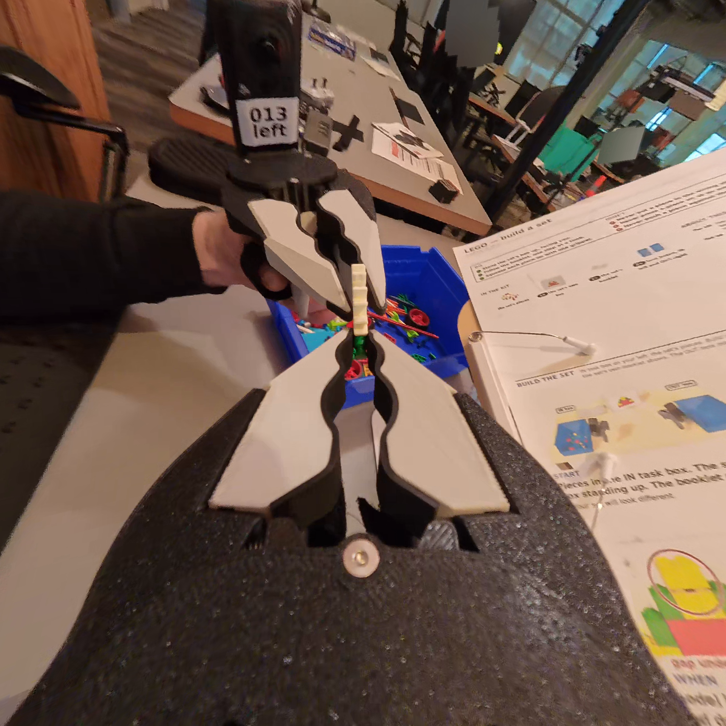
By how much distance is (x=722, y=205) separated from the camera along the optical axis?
0.891 feet

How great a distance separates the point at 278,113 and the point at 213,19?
2.01 inches

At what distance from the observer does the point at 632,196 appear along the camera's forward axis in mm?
318

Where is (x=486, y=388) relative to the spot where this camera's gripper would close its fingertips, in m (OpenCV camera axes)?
(0.103, 0.036, 0.103)

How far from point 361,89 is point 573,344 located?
1369mm

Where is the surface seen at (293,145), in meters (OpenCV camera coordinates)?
(-0.051, -0.160, 0.225)

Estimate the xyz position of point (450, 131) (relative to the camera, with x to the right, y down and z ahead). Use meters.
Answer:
(0.665, -1.759, 2.314)

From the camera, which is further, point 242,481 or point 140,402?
point 140,402

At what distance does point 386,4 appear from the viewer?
4545mm

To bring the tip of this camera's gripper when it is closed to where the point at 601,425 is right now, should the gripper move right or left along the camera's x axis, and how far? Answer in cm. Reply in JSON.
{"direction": "right", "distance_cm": 17.5}

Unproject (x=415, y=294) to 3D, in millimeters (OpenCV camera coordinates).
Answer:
(100, -129, 575)

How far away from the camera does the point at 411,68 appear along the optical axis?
3.728m

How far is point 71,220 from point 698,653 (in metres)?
0.514

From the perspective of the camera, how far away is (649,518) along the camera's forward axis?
189mm

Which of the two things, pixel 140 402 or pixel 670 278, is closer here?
pixel 670 278

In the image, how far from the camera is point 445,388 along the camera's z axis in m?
0.097

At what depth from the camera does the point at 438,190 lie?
757 millimetres

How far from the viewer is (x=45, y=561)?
0.229 meters

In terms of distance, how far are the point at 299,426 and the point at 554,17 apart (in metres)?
7.828

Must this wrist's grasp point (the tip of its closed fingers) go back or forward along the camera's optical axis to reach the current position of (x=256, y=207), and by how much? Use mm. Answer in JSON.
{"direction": "forward", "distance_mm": 29}

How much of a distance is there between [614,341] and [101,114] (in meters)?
0.911

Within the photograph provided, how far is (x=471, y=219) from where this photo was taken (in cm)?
77.9

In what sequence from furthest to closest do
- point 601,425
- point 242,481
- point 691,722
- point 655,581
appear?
point 601,425
point 655,581
point 242,481
point 691,722

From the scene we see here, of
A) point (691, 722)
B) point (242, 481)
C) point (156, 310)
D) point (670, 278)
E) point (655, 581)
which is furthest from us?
point (156, 310)

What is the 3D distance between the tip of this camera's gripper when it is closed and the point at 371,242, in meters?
0.056

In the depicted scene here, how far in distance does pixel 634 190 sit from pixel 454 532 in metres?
0.433

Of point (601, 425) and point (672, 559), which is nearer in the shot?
point (672, 559)
